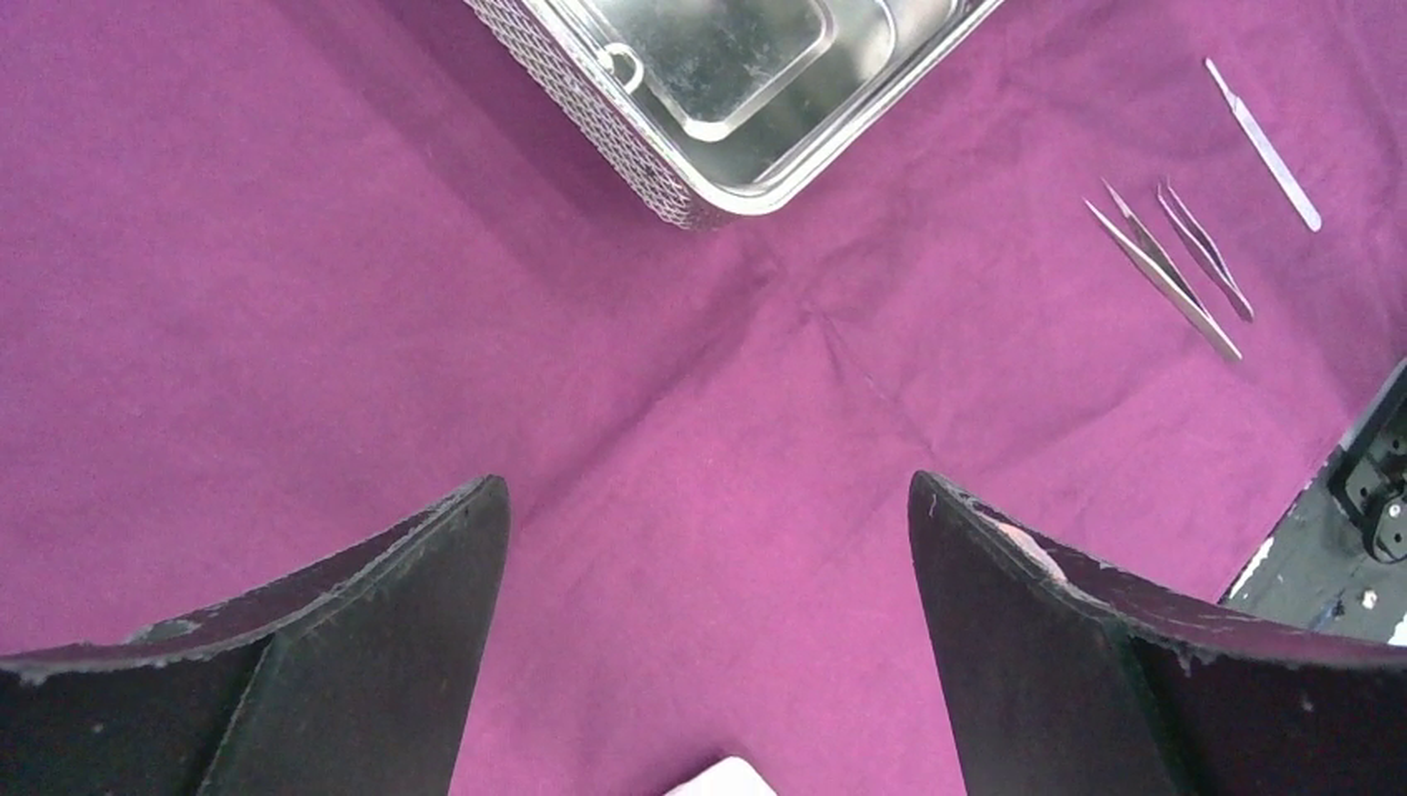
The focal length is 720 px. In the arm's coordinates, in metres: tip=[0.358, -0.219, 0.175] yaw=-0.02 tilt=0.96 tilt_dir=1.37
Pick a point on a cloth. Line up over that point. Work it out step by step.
Cloth: pixel (354, 299)
Spot straight below the gripper: (614, 466)
Error right in the picture ≈ -0.102 m
Error up in the picture ≈ 0.067 m
Picture right, in the arm's axes = (cos(yaw), sin(yaw)) = (cos(-0.02), sin(-0.02)) = (1.000, -0.020)
Picture up, in the arm's axes = (-sin(yaw), cos(yaw)) = (0.020, 1.000)
Move = error right × picture right + error up × picture up = -0.102 × (1.000, -0.020) + 0.067 × (0.020, 1.000) = (-0.101, 0.069) m
Target = tip + move = (0.358, -0.219) + (-0.101, 0.069) = (0.257, -0.150) m
Distance to move = √((-0.101)² + 0.069²) = 0.122 m
Already lined up (within 0.02 m)? 0.122 ≥ 0.02, so no
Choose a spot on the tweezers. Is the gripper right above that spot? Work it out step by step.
Tweezers: pixel (1145, 252)
Spot straight below the gripper: (614, 466)
Error right in the picture ≈ 0.288 m
Error up in the picture ≈ 0.111 m
Picture right, in the arm's axes = (cos(yaw), sin(yaw)) = (cos(-0.02), sin(-0.02)) = (1.000, -0.020)
Picture up, in the arm's axes = (-sin(yaw), cos(yaw)) = (0.020, 1.000)
Move = error right × picture right + error up × picture up = 0.288 × (1.000, -0.020) + 0.111 × (0.020, 1.000) = (0.290, 0.105) m
Target = tip + move = (0.358, -0.219) + (0.290, 0.105) = (0.648, -0.114) m
Distance to move = √(0.290² + 0.105²) = 0.308 m
Lined up (within 0.02 m)? 0.308 ≥ 0.02, so no
